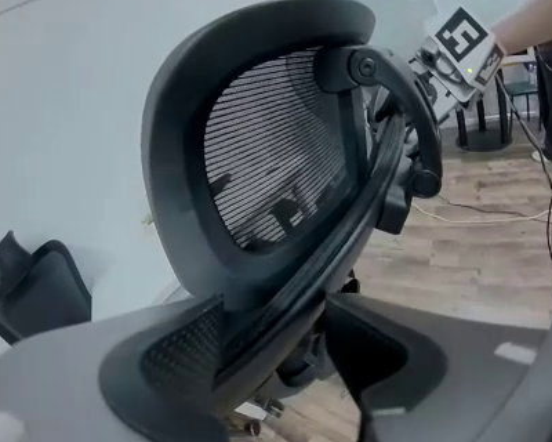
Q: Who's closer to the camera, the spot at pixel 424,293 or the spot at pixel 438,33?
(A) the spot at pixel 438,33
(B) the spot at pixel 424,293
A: A
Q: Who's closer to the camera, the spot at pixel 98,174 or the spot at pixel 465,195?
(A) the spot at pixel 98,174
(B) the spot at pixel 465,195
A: A
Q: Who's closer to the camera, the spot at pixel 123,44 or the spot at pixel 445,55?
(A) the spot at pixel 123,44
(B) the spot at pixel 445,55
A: B
